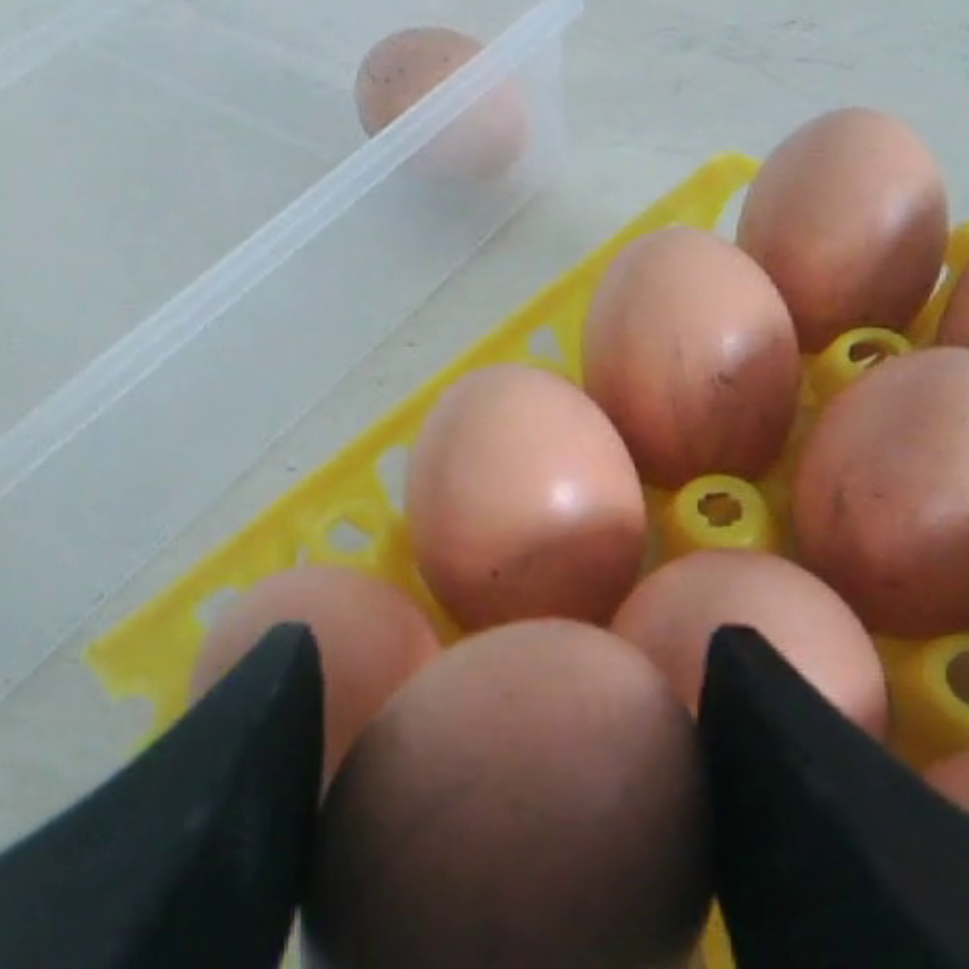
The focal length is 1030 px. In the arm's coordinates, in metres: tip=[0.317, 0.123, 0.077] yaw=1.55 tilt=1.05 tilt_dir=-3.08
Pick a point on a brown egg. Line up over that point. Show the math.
Brown egg: pixel (510, 800)
Going straight down, the gripper lands at: (514, 700)
Offset right in the image ≈ 0.002 m
Offset up in the image ≈ -0.019 m
Image right, in the arm's axes = (cos(yaw), sin(yaw)) = (cos(1.55), sin(1.55)) = (0.021, 1.000)
Image up, in the arm's axes = (-sin(yaw), cos(yaw)) = (-1.000, 0.021)
Move = offset right × image right + offset up × image up = 0.002 × (0.021, 1.000) + (-0.019) × (-1.000, 0.021) = (0.019, 0.002) m
Goal = tip + move = (0.317, 0.123) + (0.019, 0.002) = (0.336, 0.125) m
Distance to move = √(0.019² + 0.002²) = 0.019 m
Lined up before moving (within 0.02 m)? 0.019 < 0.02, so yes
